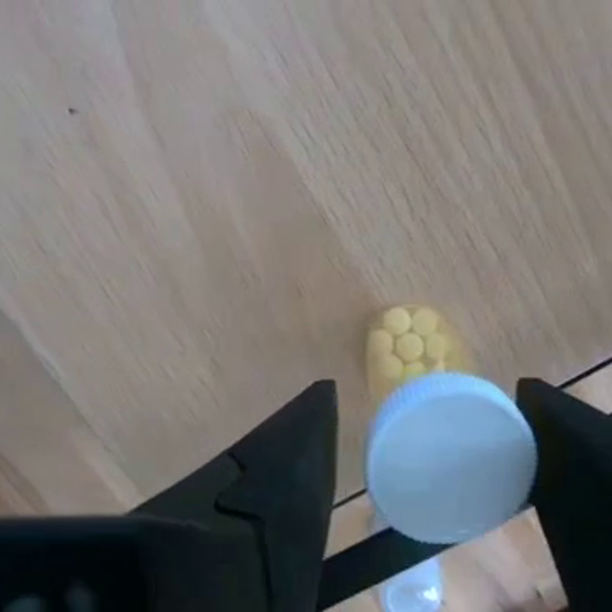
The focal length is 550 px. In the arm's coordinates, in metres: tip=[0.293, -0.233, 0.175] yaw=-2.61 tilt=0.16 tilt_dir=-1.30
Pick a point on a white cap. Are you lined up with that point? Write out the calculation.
White cap: at (449, 458)
Going straight down, the gripper lands at: (436, 399)
Gap right in the image ≈ -0.001 m
Gap up in the image ≈ 0.001 m
Image right, in the arm's axes = (cos(yaw), sin(yaw)) = (cos(-2.61), sin(-2.61)) = (-0.862, -0.507)
Image up, in the arm's axes = (-sin(yaw), cos(yaw)) = (0.507, -0.862)
Move = gap right × image right + gap up × image up = -0.001 × (-0.862, -0.507) + 0.001 × (0.507, -0.862) = (0.001, 0.000) m
Goal = tip + move = (0.293, -0.233) + (0.001, 0.000) = (0.294, -0.233) m
Distance to move = √(0.001² + 0.000²) = 0.001 m
Lined up (within 0.02 m)? 0.001 < 0.02, so yes
